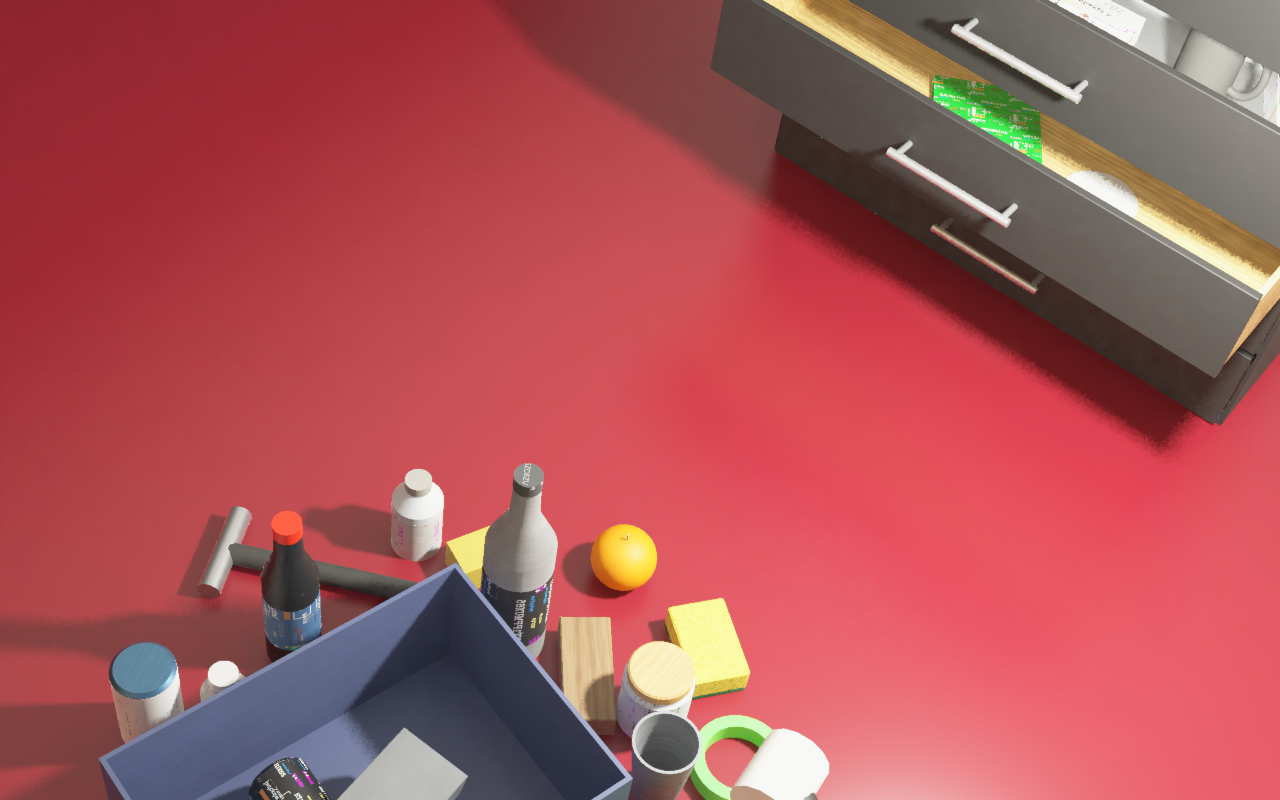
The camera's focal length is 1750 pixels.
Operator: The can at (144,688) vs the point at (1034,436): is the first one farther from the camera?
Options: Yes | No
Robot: No
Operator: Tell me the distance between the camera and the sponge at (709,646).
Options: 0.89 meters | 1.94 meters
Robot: 1.94 meters
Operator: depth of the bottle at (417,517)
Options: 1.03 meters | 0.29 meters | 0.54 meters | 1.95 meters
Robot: 1.95 meters
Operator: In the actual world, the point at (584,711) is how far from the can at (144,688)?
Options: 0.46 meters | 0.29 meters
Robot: 0.46 meters
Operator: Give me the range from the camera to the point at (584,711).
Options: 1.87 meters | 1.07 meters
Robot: 1.87 meters
